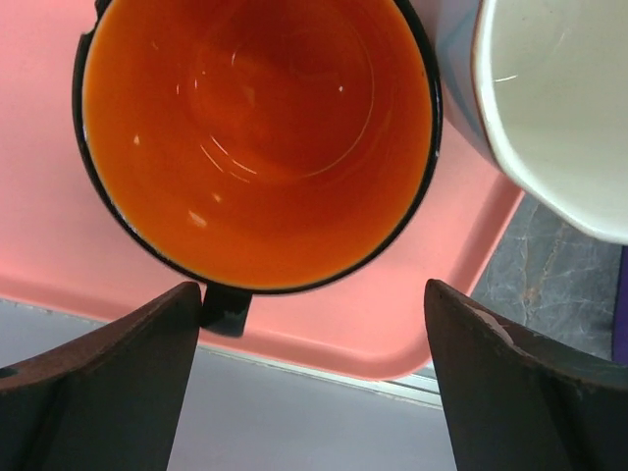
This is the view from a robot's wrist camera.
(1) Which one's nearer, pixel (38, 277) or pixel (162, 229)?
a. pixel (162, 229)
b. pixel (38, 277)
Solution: a
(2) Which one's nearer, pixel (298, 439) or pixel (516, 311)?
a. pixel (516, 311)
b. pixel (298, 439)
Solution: a
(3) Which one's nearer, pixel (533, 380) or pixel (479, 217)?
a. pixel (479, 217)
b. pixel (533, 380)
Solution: b
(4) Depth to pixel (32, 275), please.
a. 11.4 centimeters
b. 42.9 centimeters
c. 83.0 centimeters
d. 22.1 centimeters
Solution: d
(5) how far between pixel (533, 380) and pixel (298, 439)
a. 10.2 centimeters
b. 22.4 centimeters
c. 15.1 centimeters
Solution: b
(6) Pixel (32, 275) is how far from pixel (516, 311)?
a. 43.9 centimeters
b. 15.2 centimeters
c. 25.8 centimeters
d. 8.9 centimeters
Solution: c
